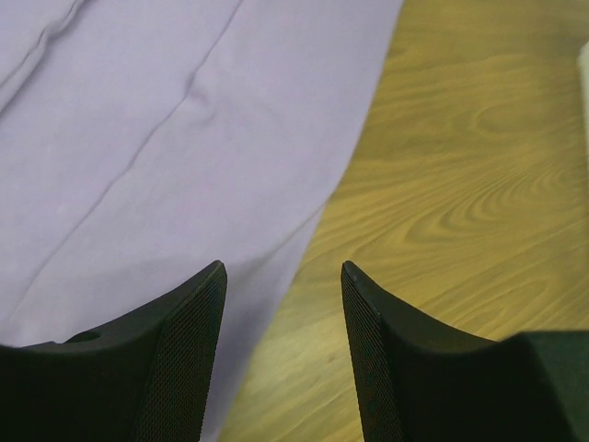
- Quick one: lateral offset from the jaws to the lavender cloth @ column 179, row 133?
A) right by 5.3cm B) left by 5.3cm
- B) left by 5.3cm
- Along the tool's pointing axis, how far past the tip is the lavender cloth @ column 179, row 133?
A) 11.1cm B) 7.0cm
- B) 7.0cm
